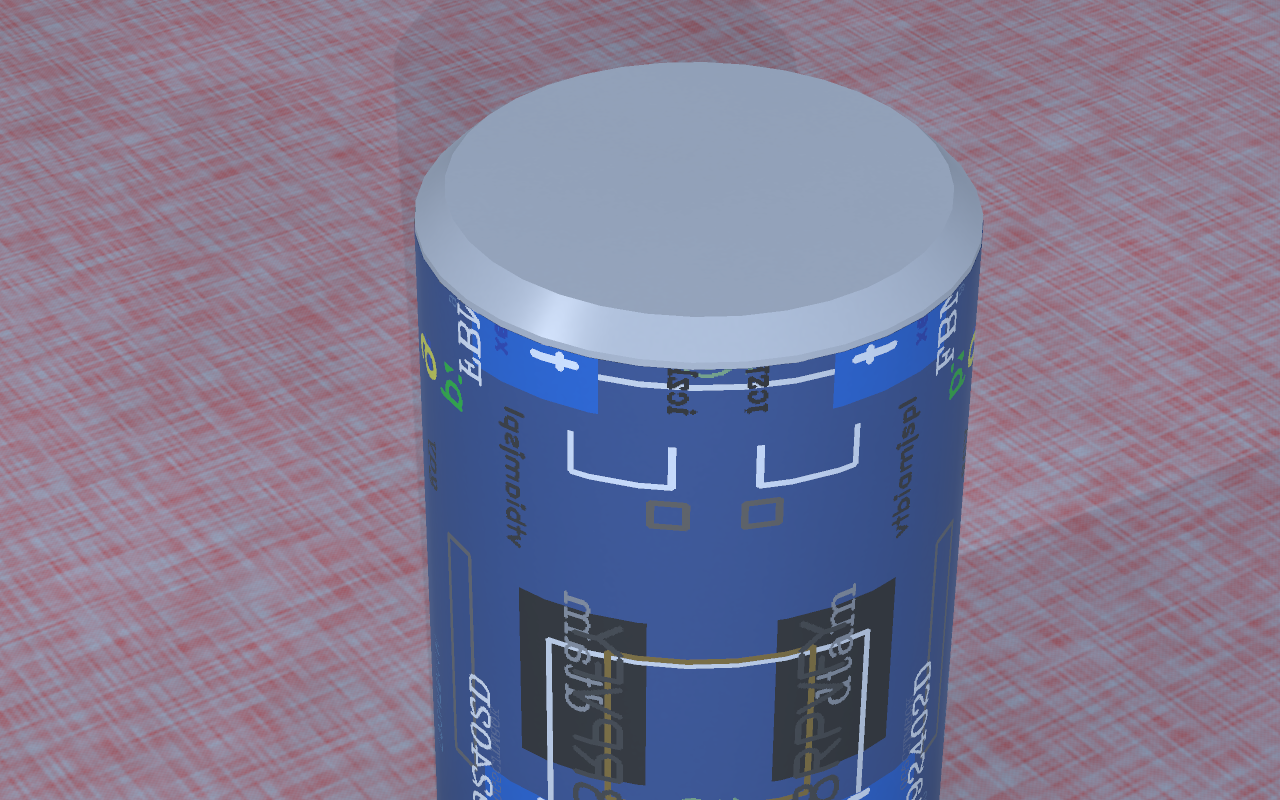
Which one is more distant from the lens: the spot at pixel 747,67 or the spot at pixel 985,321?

The spot at pixel 985,321

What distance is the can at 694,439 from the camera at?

15 inches

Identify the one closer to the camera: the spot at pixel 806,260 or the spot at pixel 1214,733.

The spot at pixel 806,260

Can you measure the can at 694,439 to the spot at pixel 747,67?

3 inches

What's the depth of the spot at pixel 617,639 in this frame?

16 inches

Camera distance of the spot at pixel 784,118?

17 inches

